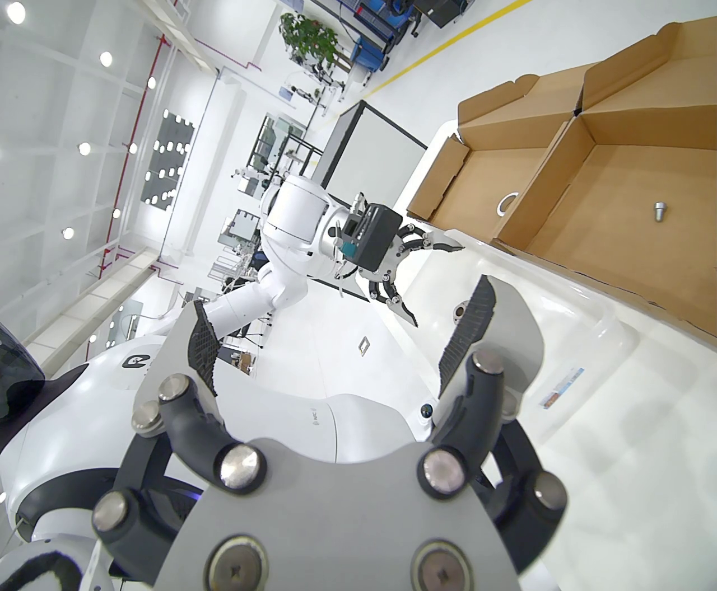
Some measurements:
[request] Estimate the distance from the camera to point (228, 87). Tell me briefly.
[reply] Around 4.82 m.
[request] What's the camera's distance to point (94, 112)? Tell me briefly.
[reply] Somewhere near 4.00 m.
[request] does point (597, 203) sit further than 0.6 m away from the lens
Reply YES or NO.
[reply] NO
[request] Tell me the distance from the camera to point (345, 167). Tell me briefly.
[reply] Around 0.99 m.
[request] How much distance separates the camera from point (440, 92)? Tell me briefly.
[reply] About 2.43 m.
